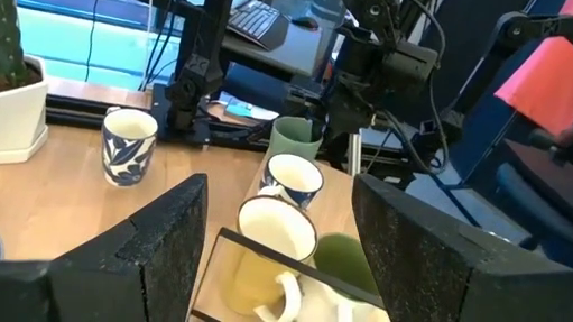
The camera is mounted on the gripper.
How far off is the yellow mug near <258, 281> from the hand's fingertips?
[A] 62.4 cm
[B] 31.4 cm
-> B
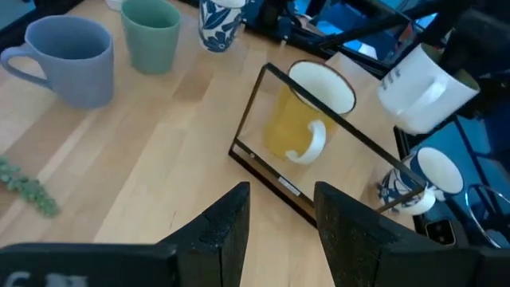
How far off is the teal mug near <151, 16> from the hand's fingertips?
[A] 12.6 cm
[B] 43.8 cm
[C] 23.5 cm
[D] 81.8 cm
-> B
